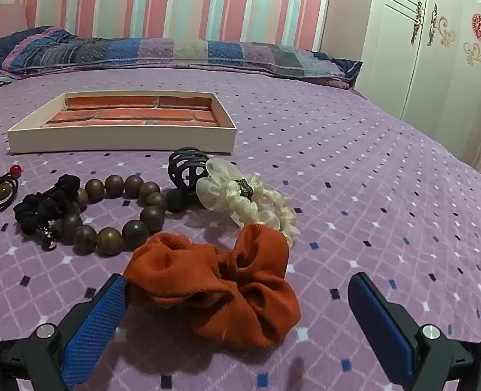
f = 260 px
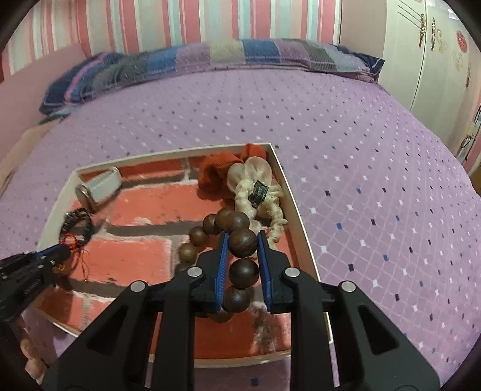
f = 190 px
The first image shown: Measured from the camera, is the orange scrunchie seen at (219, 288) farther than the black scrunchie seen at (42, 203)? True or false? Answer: False
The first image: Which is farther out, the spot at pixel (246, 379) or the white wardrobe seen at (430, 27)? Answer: The white wardrobe seen at (430, 27)
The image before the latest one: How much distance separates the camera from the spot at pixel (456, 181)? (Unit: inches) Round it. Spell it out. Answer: Seventeen inches
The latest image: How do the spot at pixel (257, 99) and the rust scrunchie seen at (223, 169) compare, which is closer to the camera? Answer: The rust scrunchie seen at (223, 169)
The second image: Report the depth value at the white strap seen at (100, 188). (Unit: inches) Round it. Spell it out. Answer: Eight inches
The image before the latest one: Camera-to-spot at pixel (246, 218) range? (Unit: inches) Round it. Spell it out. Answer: Seven inches
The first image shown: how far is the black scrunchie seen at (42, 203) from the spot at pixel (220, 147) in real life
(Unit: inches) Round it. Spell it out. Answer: Nine inches
